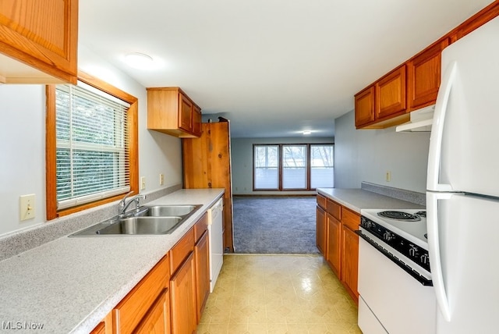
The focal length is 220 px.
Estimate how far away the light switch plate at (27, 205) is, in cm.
104.8
